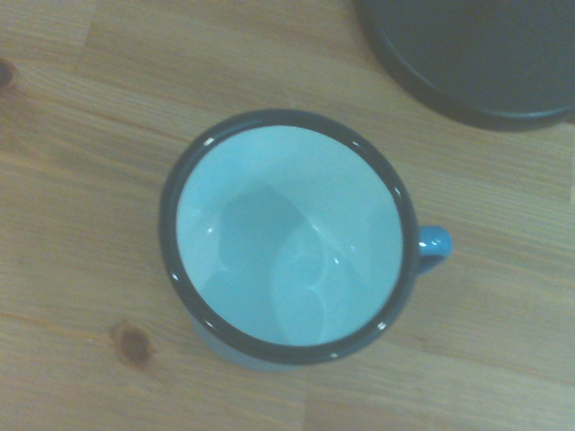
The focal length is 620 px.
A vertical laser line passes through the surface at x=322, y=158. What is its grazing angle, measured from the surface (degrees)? About 9°
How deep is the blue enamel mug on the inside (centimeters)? About 8 centimetres
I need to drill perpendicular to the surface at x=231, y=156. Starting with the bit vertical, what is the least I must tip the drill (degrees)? About 84°
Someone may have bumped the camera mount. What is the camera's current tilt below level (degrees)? About 68°
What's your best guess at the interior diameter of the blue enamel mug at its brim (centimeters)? About 8 centimetres
